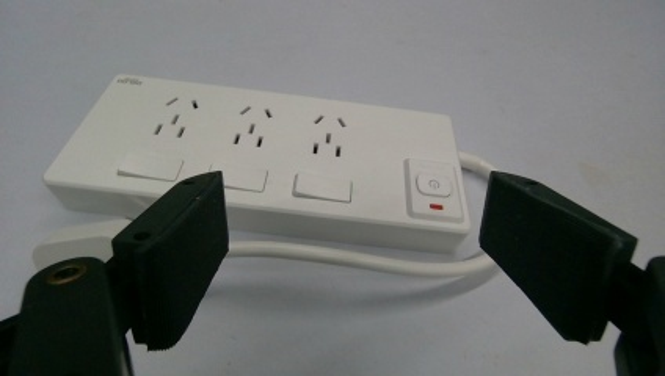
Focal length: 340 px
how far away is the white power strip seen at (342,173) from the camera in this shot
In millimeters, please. ~183 millimeters
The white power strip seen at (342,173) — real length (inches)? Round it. ~8 inches
